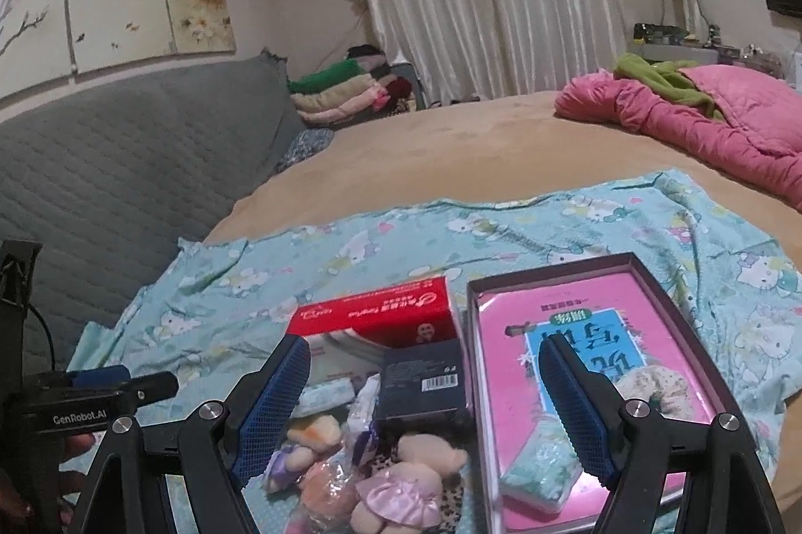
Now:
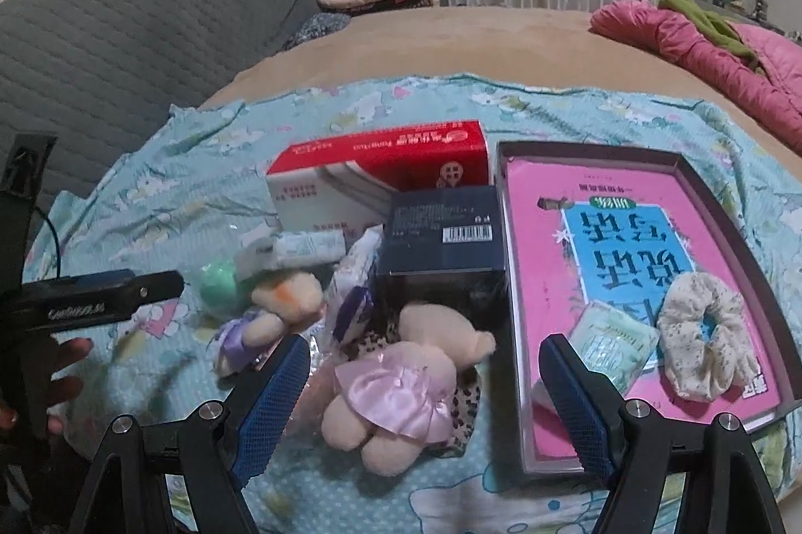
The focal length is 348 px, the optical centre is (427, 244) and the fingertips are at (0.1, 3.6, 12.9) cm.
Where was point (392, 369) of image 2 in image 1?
[394, 482]
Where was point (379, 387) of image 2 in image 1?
[386, 495]
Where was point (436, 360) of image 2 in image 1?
[424, 474]
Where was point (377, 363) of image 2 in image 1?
[384, 479]
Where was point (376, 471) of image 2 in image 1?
out of view
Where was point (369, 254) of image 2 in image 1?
[371, 399]
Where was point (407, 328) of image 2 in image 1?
[404, 452]
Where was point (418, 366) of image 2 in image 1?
[412, 479]
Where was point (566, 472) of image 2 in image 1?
out of view
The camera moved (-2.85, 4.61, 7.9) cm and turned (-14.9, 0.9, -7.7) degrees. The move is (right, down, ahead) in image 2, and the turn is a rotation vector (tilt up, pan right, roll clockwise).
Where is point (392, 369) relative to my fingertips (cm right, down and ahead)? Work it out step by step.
In image 1: (394, 482)
Lens distortion: too large to triangulate
Depth by eye ≈ 16.1 cm
Right of the camera ≈ -1.7 cm
Down from the camera ≈ 6.1 cm
From the fingertips = (right, down, depth) - fingertips = (-1.7, 6.1, 16.1) - (0.1, 3.6, 12.9) = (-1.8, 2.5, 3.2) cm
Between the fingers? no
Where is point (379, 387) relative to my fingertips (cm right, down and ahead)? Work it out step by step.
In image 1: (386, 495)
Lens distortion: too large to triangulate
Depth by eye ≈ 15.1 cm
Right of the camera ≈ -2.2 cm
Down from the camera ≈ 6.6 cm
From the fingertips = (right, down, depth) - fingertips = (-2.2, 6.6, 15.1) - (0.1, 3.6, 12.9) = (-2.3, 3.0, 2.2) cm
Between the fingers? no
